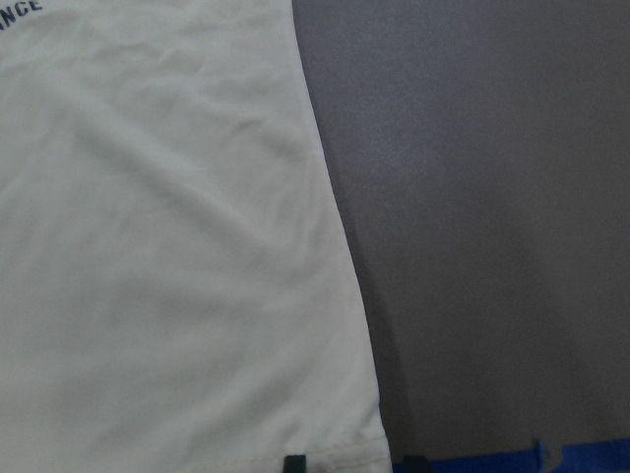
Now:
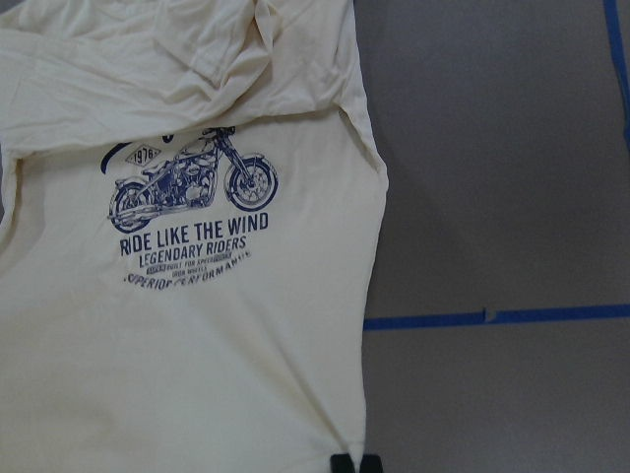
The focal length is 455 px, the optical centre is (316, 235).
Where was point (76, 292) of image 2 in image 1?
out of view
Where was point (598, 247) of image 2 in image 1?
out of view
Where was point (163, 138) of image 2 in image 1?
out of view
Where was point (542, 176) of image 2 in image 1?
[602, 156]
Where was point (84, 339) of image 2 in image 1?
out of view
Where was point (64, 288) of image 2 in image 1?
out of view
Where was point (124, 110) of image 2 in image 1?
out of view
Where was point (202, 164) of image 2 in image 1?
out of view
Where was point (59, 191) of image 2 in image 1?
out of view
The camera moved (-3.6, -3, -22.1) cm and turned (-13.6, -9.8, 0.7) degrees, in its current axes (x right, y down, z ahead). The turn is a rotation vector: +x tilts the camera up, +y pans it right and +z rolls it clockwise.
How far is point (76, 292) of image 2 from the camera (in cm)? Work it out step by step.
Same point in image 1: out of view, so can't triangulate
Depth by eye ~ 44.9 cm
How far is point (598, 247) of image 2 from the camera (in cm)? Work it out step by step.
Same point in image 1: out of view, so can't triangulate
Depth by eye ~ 36.6 cm
